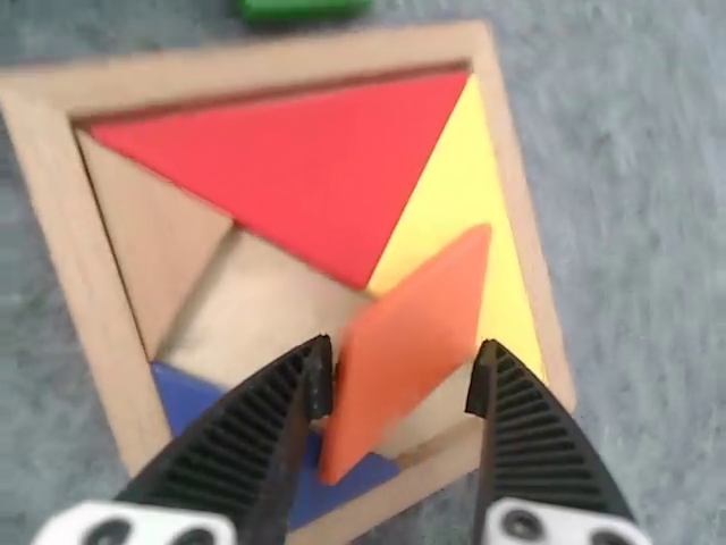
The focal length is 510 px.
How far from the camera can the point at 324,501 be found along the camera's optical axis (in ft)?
0.413

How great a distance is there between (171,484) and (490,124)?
0.122 metres

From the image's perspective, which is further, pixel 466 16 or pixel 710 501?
pixel 710 501

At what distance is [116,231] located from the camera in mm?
106

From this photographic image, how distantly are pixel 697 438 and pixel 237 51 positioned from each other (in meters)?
0.220

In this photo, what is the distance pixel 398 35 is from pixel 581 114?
8.0 cm

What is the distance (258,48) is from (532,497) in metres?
0.108

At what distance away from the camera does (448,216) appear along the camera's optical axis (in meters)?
0.142

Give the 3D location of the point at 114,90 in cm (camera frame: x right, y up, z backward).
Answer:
(-5.3, 3.7, -10.5)

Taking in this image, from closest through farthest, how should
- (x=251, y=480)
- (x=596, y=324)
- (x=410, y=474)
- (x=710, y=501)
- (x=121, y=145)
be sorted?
(x=251, y=480) < (x=121, y=145) < (x=410, y=474) < (x=596, y=324) < (x=710, y=501)

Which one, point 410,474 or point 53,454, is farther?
point 410,474

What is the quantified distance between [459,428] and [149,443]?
8.3 cm

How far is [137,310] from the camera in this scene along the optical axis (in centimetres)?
10.7

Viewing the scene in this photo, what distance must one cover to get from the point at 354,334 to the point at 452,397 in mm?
48

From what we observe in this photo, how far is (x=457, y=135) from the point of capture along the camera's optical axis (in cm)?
14.4

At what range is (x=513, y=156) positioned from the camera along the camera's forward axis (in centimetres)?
15.4

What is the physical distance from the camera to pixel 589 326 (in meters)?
0.180

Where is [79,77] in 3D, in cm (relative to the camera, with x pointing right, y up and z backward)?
(-5.9, 3.9, -10.3)

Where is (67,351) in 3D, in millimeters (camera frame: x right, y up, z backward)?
(-64, -16, -107)

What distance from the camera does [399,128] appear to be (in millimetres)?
136

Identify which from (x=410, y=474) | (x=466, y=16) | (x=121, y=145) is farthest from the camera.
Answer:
(x=466, y=16)

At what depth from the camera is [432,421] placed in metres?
0.146

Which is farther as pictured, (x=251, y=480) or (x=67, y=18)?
(x=67, y=18)
